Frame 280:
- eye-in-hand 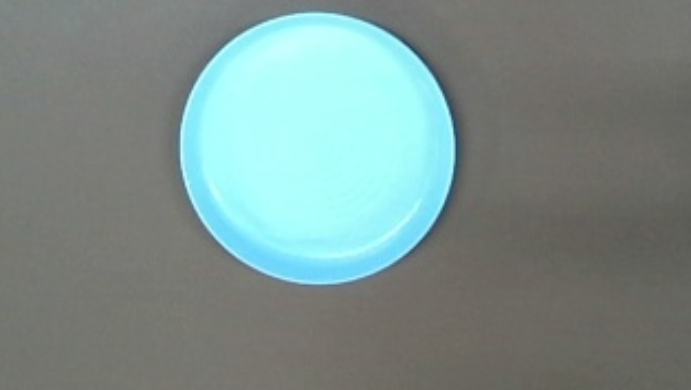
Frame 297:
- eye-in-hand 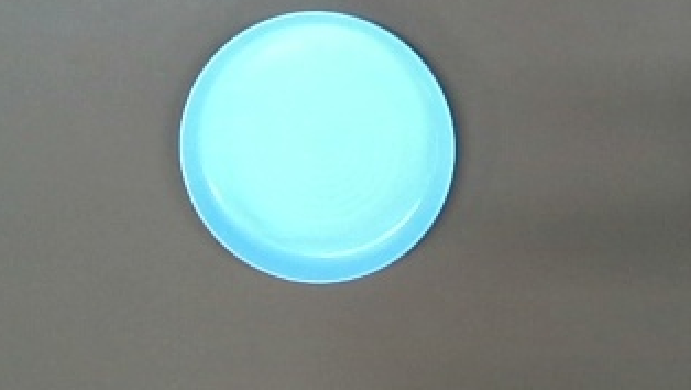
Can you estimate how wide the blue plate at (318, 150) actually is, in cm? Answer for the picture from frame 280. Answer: It measures about 19 cm.
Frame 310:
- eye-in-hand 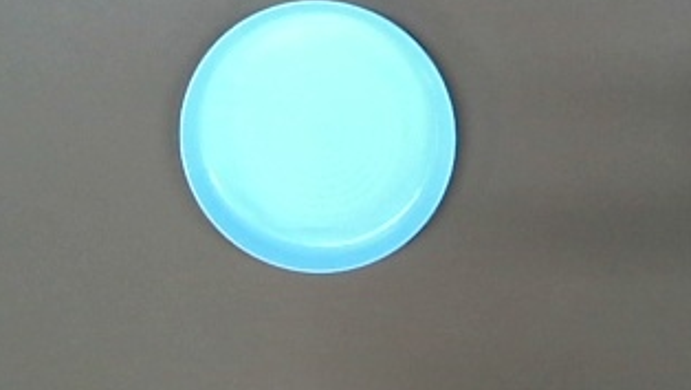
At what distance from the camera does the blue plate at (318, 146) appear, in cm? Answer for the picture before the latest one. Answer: The blue plate at (318, 146) sits about 59 cm away.
